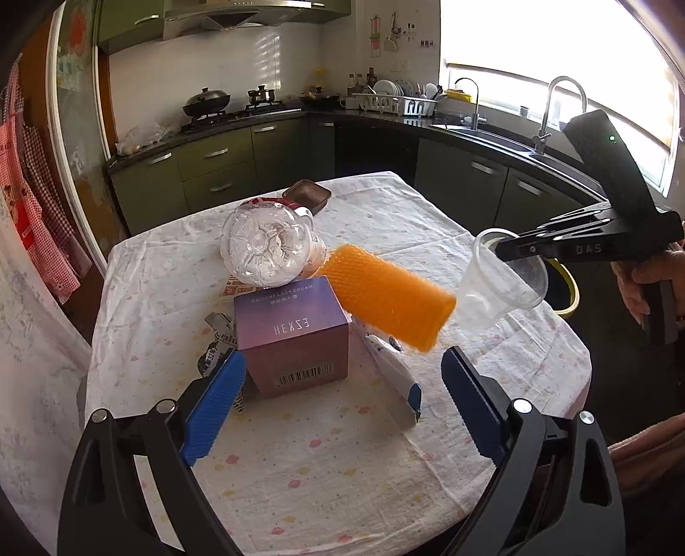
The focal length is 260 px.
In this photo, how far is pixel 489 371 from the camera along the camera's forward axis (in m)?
0.22

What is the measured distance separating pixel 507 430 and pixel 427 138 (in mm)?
1069

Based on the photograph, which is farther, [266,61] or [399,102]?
[266,61]

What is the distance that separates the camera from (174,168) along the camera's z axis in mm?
1154

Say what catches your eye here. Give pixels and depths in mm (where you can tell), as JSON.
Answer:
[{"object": "clear plastic bottle", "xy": [266, 248]}, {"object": "orange foam net sleeve", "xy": [385, 295]}, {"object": "purple box", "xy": [291, 334], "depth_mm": 168}]

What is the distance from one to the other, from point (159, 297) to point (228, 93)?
6.164 feet

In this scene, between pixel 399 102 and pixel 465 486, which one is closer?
pixel 465 486

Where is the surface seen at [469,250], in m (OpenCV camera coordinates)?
(0.199, -0.049, 0.370)

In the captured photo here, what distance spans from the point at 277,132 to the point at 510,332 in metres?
1.61

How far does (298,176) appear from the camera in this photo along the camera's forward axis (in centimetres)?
165.4

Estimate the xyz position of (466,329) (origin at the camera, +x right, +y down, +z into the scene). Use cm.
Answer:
(13.8, 5.1, 26.0)

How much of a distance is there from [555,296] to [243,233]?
1.953ft

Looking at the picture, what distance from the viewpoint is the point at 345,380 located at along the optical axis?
0.22 m

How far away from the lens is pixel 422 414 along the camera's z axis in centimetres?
19.4

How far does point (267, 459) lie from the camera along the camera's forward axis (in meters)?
0.17

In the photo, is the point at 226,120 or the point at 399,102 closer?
the point at 399,102

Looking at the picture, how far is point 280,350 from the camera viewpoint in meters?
0.17

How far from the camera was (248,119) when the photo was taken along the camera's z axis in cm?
125.0
